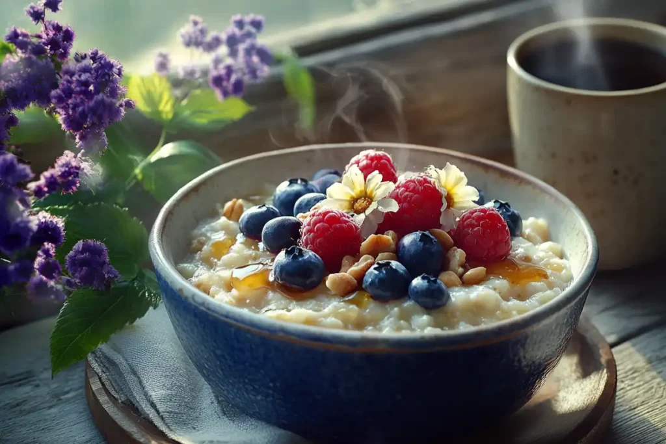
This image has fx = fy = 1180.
How far away does the bowl rim sit from the point where this was shot?
A: 7.3 inches
B: 14.4 inches
B
Pick the farther one: the spot at pixel (661,94) or the raspberry at (414,206).
A: the spot at pixel (661,94)
B: the raspberry at (414,206)
A
Given 40 inches, is the oatmeal nearer the camera than that?
A: Yes
B: No
A
Kindly provide the distance between the raspberry at (414,206) and the blueberry at (298,268).
A: 2.0 inches
B: 3.2 inches
A
Find the depth of the green leaf at (95,320).
A: 17.3 inches
B: 8.0 inches
A
Does the blueberry at (298,268) fall at a range of less than 30 inches from the camera?
A: No
B: Yes
B
What is the direct line distance between the bowl rim at (358,335) and the green leaf at (95,320)?
A: 4.7 inches
B: 2.9 inches
C: 1.8 inches
A
Estimate the distance between the camera and the spot at pixel (196,311).
A: 15.4 inches
B: 32.3 inches
A
